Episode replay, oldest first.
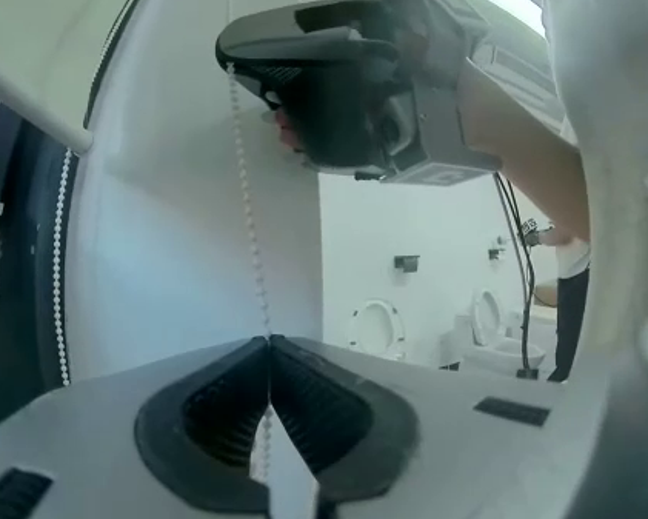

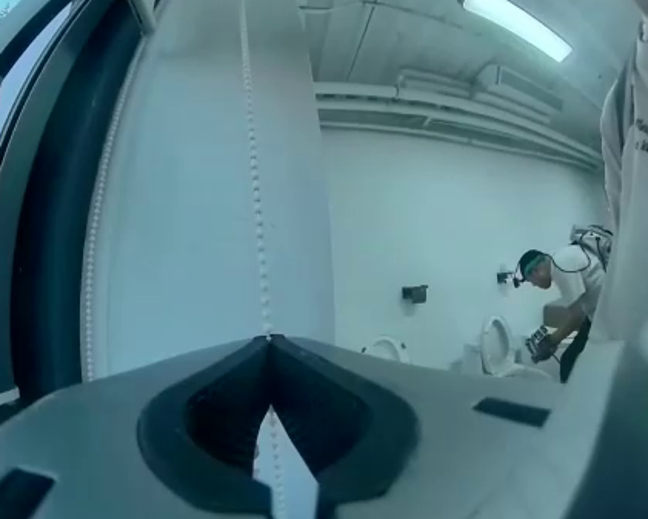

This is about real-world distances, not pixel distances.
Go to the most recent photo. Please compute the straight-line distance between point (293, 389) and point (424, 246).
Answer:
80.8 in.
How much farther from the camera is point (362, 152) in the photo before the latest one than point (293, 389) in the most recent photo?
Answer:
1.9 in.
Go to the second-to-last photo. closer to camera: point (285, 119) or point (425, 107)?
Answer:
Point (425, 107).
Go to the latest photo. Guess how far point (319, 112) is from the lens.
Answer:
66.2 in.
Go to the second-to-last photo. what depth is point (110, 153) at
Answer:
5.6 in.
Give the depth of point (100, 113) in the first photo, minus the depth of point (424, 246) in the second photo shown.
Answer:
-72.0 in.
